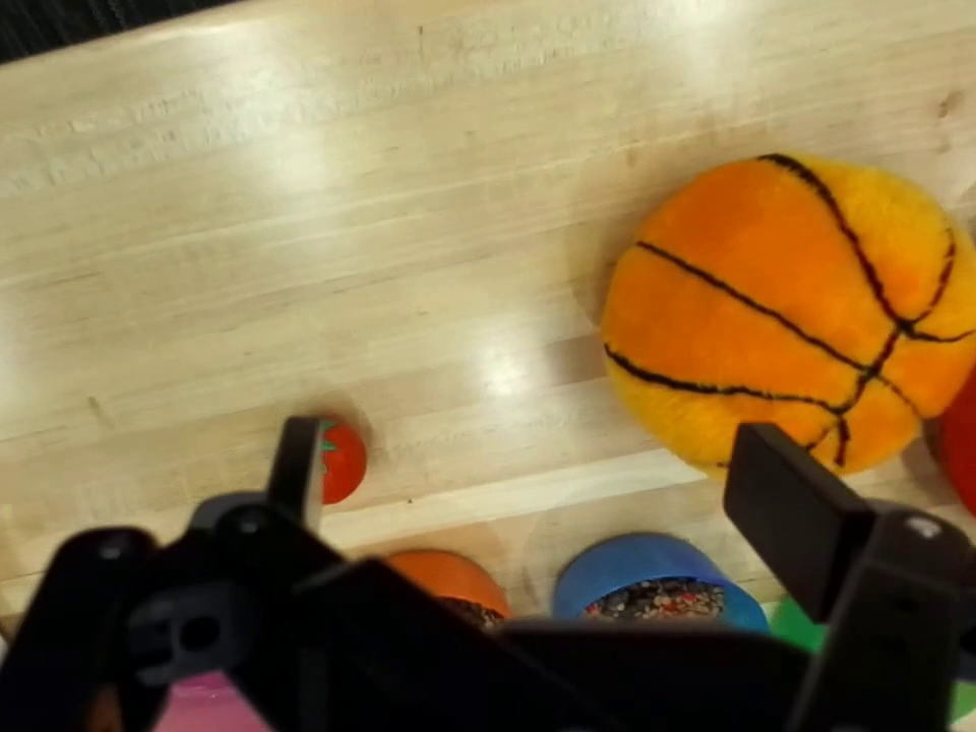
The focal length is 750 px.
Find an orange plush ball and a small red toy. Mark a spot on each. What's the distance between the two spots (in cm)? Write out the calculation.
Orange plush ball: pixel (797, 314), depth ≈ 25.7 cm
Small red toy: pixel (346, 463), depth ≈ 36.7 cm
Difference across the image ≈ 17.5 cm
Depth difference = 36.7 − 25.7 = 11.0 cm
Straight-line distance = √(difference across the image² + depth difference²) = √(17.5² + 11.0²) = 20.7 cm
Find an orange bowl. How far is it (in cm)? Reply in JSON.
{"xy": [447, 574], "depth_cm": 42.0}
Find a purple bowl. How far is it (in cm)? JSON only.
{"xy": [210, 705], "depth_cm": 47.8}
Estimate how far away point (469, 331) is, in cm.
37.3
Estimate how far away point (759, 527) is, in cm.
14.7
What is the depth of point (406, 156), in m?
0.334
